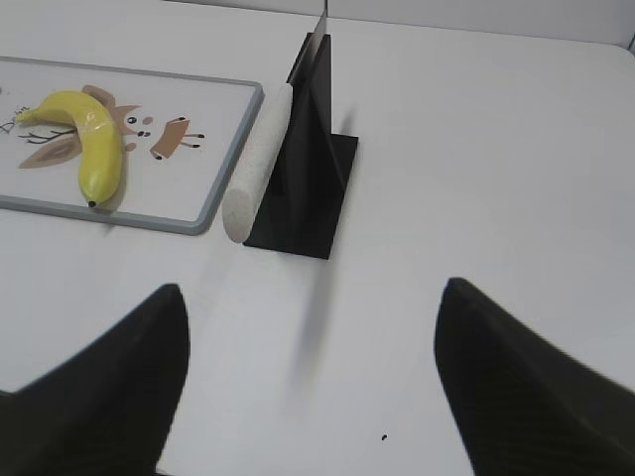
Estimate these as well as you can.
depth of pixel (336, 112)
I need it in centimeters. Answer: 53.9 cm
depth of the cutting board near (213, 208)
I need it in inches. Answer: 17.8 in
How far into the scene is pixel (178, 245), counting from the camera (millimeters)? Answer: 431 mm
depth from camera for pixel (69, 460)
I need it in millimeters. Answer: 65 mm
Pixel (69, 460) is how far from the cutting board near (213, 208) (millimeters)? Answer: 395 mm
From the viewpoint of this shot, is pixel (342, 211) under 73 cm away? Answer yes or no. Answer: Yes
